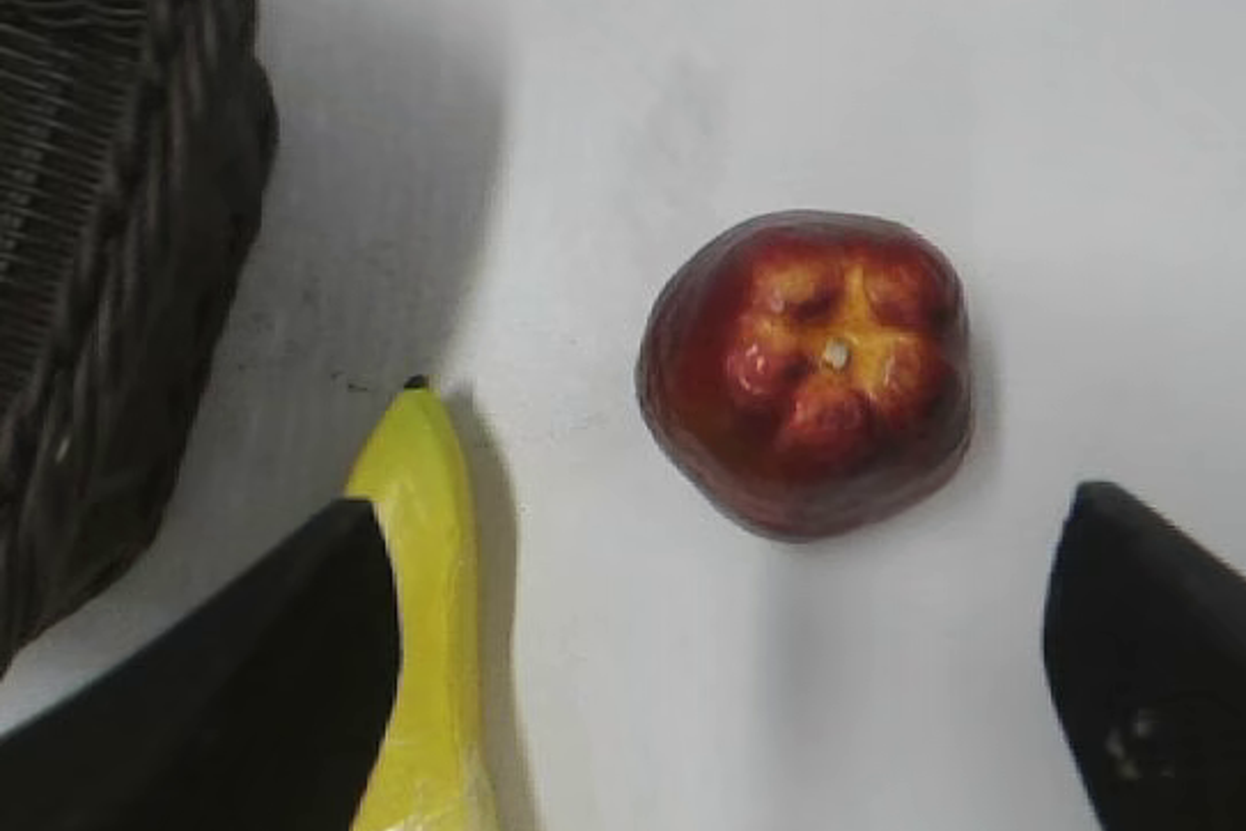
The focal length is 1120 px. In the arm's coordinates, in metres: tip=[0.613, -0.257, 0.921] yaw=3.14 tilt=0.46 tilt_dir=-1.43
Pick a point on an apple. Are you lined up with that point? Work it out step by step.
Apple: at (806, 373)
Going straight down, the gripper lands at: (753, 502)
Offset right in the image: about 0.010 m
Offset up in the image: about 0.024 m
Image right, in the arm's axes = (cos(yaw), sin(yaw)) = (cos(3.14), sin(3.14)) = (-1.000, 0.002)
Image up, in the arm's axes = (-sin(yaw), cos(yaw)) = (-0.002, -1.000)
Move = offset right * image right + offset up * image up = 0.010 * (-1.000, 0.002) + 0.024 * (-0.002, -1.000) = (-0.010, -0.024) m
Goal = tip + move = (0.613, -0.257) + (-0.010, -0.024) = (0.603, -0.281) m
Length of the move = sqrt((-0.010)^2 + (-0.024)^2) = 0.026 m
Lined up (within 0.02 m)? 0.026 >= 0.02, so no
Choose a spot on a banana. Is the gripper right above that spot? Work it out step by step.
Banana: at (434, 694)
Going straight down, the gripper lands at: (753, 502)
Offset right in the image: about -0.067 m
Offset up in the image: about -0.041 m
Image right, in the arm's axes = (cos(yaw), sin(yaw)) = (cos(3.14), sin(3.14)) = (-1.000, 0.002)
Image up, in the arm's axes = (-sin(yaw), cos(yaw)) = (-0.002, -1.000)
Move = offset right * image right + offset up * image up = -0.067 * (-1.000, 0.002) + (-0.041) * (-0.002, -1.000) = (0.067, 0.041) m
Goal = tip + move = (0.613, -0.257) + (0.067, 0.041) = (0.680, -0.216) m
Length of the move = sqrt(0.067^2 + 0.041^2) = 0.079 m
Lined up (within 0.02 m)? 0.079 >= 0.02, so no
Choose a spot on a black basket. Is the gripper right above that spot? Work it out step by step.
Black basket: at (104, 207)
Going straight down, the gripper lands at: (753, 502)
Offset right in the image: about -0.094 m
Offset up in the image: about 0.049 m
Image right, in the arm's axes = (cos(yaw), sin(yaw)) = (cos(3.14), sin(3.14)) = (-1.000, 0.002)
Image up, in the arm's axes = (-sin(yaw), cos(yaw)) = (-0.002, -1.000)
Move = offset right * image right + offset up * image up = -0.094 * (-1.000, 0.002) + 0.049 * (-0.002, -1.000) = (0.094, -0.049) m
Goal = tip + move = (0.613, -0.257) + (0.094, -0.049) = (0.707, -0.306) m
Length of the move = sqrt(0.094^2 + (-0.049)^2) = 0.106 m
Lined up (within 0.02 m)? 0.106 >= 0.02, so no
